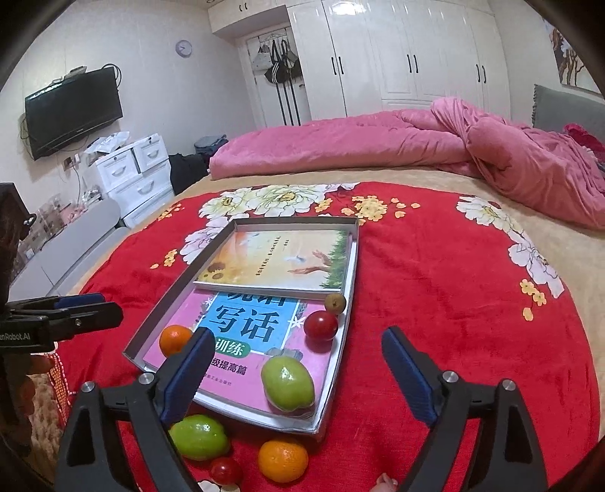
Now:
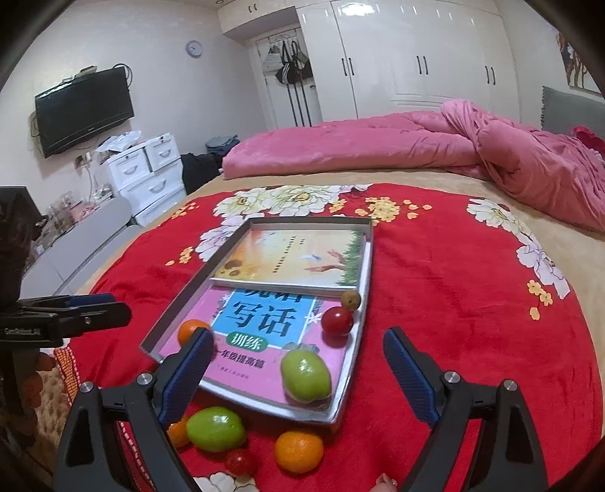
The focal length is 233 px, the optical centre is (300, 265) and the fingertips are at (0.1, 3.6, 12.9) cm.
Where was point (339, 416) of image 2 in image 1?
[323, 426]
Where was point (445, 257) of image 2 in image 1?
[434, 257]
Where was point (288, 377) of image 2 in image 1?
[269, 385]
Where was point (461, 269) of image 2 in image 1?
[451, 269]
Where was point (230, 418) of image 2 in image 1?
[212, 426]
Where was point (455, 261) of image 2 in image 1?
[445, 261]
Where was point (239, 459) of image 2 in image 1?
[223, 468]
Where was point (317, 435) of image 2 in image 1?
[300, 444]
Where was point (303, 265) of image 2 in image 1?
[287, 267]
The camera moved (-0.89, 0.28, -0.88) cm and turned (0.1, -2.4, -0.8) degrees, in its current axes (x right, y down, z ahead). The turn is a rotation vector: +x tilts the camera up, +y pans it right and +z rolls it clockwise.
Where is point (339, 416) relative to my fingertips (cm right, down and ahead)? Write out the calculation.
Same point in image 1: (323, 426)
Lens distortion: too large to triangulate
Depth ≈ 14.1 cm
Right of the camera ≈ 2.9 cm
Down from the camera ≈ 11.0 cm
Offset = (right, down, depth) − fingertips = (2.9, 11.0, 14.1) − (0.1, 3.6, 12.9) = (2.8, 7.4, 1.2) cm
Between the fingers? no
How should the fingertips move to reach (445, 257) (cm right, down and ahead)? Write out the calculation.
Same point in image 1: (434, 257)
Lens distortion: too large to triangulate
Depth ≈ 26.9 cm
Right of the camera ≈ 19.6 cm
Down from the camera ≈ -1.0 cm
Offset = (right, down, depth) − fingertips = (19.6, -1.0, 26.9) − (0.1, 3.6, 12.9) = (19.5, -4.6, 14.0) cm
Between the fingers? no
